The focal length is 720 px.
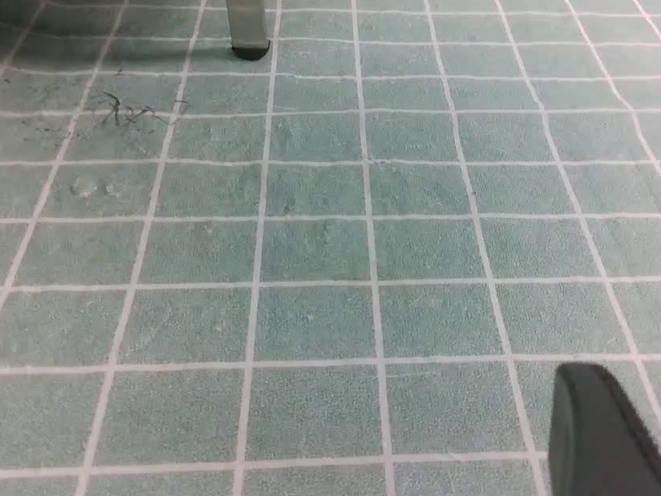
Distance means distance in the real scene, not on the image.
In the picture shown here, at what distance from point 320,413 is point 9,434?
10.6cm

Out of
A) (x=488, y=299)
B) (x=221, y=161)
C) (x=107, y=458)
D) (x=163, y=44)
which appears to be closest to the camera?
(x=107, y=458)

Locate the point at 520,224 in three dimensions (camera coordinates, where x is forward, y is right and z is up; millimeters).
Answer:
(325, 87, 11)

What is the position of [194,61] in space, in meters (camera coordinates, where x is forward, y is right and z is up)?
(0.426, -0.078, 0.108)

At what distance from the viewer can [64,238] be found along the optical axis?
321mm

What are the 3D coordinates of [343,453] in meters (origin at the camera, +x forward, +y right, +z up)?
(0.247, 0.004, -0.070)

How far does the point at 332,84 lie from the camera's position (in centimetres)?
40.9

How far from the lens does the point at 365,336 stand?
281mm

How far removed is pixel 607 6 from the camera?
477mm

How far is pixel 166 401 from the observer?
263mm

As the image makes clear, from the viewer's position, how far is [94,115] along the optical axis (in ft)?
1.268

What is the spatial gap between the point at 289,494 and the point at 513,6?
1.199ft

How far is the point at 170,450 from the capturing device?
0.819 ft

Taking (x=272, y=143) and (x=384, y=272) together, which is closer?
(x=384, y=272)

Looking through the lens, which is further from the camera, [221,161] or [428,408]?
[221,161]

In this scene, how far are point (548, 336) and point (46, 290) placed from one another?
20.1 cm

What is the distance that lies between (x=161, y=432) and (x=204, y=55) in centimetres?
25.0

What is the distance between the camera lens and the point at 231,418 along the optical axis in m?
0.258

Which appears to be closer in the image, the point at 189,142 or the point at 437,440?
the point at 437,440

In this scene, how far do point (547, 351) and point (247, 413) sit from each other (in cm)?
11.5

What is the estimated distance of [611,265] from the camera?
0.306 metres

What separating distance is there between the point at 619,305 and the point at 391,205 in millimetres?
109

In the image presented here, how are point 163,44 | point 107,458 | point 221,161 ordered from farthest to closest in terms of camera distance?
point 163,44
point 221,161
point 107,458
